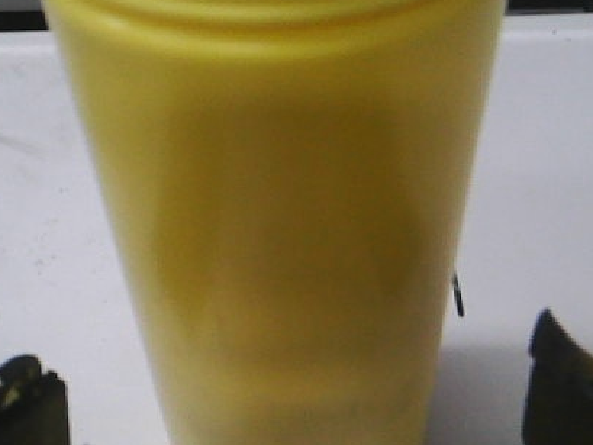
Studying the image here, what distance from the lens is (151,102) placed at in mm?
83

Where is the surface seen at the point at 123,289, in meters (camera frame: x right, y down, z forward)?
(-0.057, 0.022, 0.235)

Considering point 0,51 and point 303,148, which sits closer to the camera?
point 303,148

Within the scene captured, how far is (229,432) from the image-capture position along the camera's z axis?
0.13 meters

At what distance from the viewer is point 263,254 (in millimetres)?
95

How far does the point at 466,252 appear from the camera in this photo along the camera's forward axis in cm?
24.4

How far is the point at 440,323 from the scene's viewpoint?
5.40 inches

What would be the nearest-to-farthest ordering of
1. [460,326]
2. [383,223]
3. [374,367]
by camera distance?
[383,223] → [374,367] → [460,326]

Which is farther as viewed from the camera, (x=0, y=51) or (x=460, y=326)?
(x=0, y=51)

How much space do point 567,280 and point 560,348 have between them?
0.14 m

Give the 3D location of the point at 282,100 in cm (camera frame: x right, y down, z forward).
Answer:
(-0.2, -1.3, 7.9)

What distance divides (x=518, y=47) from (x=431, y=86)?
0.27m

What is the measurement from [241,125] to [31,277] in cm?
18.2

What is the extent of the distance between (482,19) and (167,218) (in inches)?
1.89

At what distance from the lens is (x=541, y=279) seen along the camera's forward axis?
23.5 centimetres

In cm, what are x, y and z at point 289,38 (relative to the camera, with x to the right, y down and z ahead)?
(-0.1, -1.9, 7.4)

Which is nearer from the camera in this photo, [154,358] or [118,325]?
[154,358]

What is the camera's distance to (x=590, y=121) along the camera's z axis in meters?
0.29

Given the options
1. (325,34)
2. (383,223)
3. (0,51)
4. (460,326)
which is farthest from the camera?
(0,51)

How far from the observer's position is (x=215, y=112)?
0.08 metres

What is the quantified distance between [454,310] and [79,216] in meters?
0.14

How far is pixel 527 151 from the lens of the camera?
0.28 m
